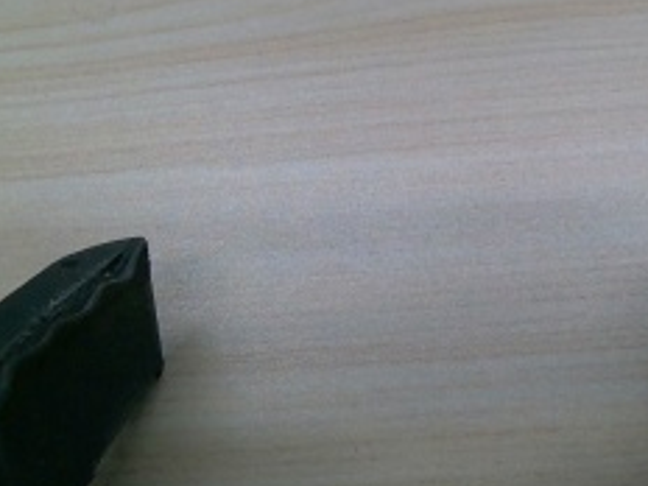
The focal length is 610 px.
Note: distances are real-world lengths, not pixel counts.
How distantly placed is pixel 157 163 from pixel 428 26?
0.063 metres

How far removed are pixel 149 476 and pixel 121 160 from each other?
59 millimetres

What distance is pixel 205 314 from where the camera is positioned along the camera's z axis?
105mm

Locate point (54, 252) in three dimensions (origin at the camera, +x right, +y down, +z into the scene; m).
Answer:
(-0.048, 0.002, 0.114)

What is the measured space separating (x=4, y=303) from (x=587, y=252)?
88 mm

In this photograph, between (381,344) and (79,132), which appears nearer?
(381,344)

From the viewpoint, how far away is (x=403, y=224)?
108 mm

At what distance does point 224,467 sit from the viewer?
94 mm

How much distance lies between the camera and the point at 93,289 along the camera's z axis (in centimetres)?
7.7

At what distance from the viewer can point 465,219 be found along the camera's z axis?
0.353 ft

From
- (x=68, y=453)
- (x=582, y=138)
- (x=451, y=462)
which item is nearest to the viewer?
(x=68, y=453)

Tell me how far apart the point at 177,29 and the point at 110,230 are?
49mm

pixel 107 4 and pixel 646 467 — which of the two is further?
pixel 107 4

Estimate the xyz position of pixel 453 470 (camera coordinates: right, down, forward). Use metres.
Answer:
(0.020, 0.034, 0.090)

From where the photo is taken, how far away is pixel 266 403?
98 millimetres

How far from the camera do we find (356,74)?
124 millimetres

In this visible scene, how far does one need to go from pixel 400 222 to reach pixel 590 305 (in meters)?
0.036

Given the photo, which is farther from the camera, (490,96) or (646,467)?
(490,96)

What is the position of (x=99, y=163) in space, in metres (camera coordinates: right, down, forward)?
(-0.042, -0.015, 0.121)

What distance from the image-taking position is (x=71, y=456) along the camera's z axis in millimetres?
70

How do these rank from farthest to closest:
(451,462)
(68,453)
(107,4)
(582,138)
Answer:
(107,4)
(582,138)
(451,462)
(68,453)

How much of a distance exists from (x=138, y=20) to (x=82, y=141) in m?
0.032

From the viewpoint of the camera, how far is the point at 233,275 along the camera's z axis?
108 millimetres
